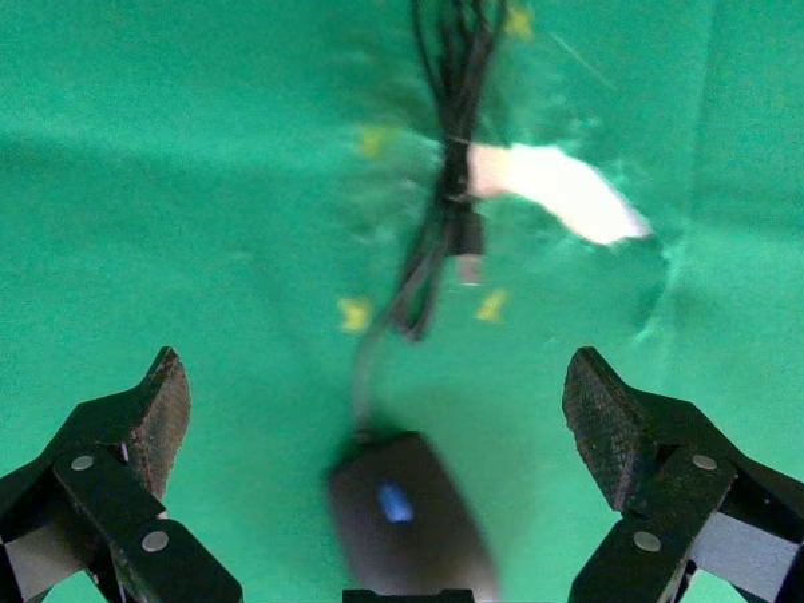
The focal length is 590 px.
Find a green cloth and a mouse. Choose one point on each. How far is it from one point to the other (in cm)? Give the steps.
Green cloth: pixel (163, 154), depth ≈ 23.4 cm
Mouse: pixel (416, 554), depth ≈ 24.2 cm
Gap across the image ≈ 19.4 cm
Depth gap = 24.2 - 23.4 = 0.8 cm
Distance = √(gap across the image² + depth gap²) = √(19.4² + 0.8²) = 19.4 cm
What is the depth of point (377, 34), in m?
0.243
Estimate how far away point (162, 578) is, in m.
0.075
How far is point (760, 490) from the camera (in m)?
0.095
